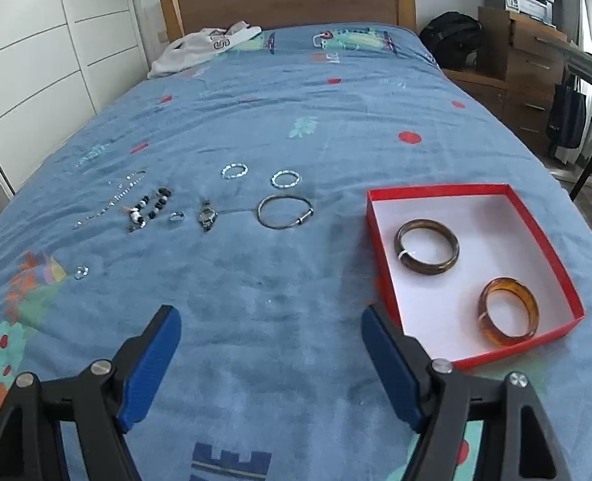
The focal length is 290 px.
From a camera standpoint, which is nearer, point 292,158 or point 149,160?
point 292,158

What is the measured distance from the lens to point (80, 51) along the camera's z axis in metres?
0.990

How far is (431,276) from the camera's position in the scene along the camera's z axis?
0.906 feet

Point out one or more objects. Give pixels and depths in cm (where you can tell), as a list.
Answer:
- dark brown bangle (428, 246)
- metal bangle (286, 212)
- red box (474, 264): 27.8 cm
- amber bangle (508, 310)

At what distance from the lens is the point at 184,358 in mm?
234

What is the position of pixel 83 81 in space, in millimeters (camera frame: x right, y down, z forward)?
(-1133, -860, 1079)

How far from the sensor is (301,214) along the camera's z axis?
35.1cm

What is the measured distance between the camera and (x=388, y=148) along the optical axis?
45.5 cm

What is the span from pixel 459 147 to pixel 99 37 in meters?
1.876

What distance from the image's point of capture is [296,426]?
0.627 ft

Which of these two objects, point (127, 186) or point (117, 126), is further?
point (117, 126)

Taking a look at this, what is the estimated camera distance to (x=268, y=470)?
167 millimetres

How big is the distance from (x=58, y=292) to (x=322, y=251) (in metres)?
0.353

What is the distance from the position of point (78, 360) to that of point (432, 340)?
35.5 cm

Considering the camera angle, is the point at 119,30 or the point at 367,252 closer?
the point at 367,252

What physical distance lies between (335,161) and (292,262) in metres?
0.206

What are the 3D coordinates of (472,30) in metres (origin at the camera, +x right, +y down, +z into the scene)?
(1.001, -1.110, 1.048)

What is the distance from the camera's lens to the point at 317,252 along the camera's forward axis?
0.998 feet
